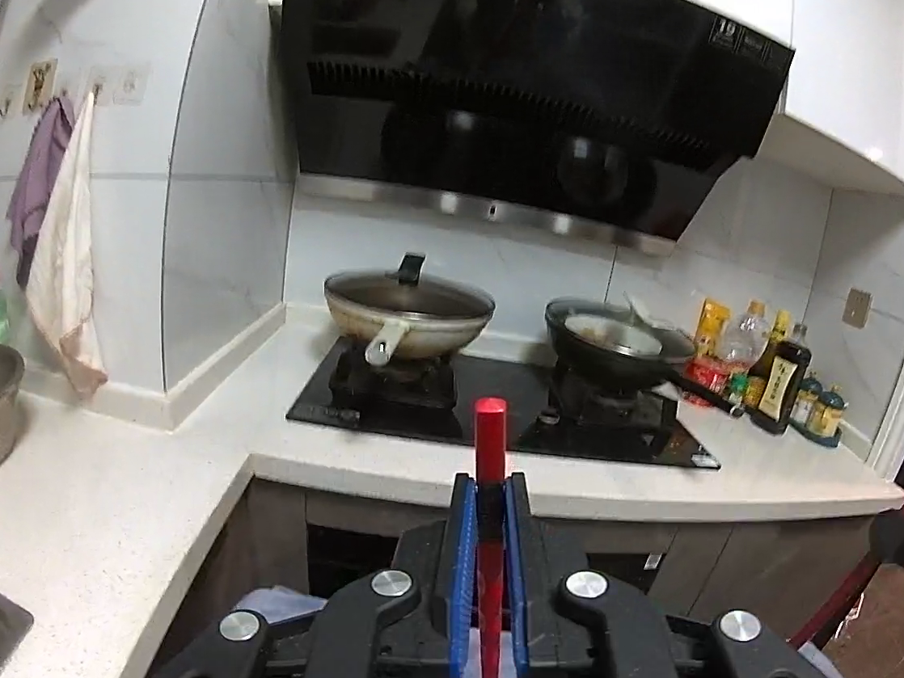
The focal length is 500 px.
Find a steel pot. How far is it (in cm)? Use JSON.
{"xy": [405, 315], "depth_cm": 79.0}
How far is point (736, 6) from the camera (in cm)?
64.1
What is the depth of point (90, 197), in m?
0.49
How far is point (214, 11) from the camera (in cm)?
47.2
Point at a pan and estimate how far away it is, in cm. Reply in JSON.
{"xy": [593, 344], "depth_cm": 87.6}
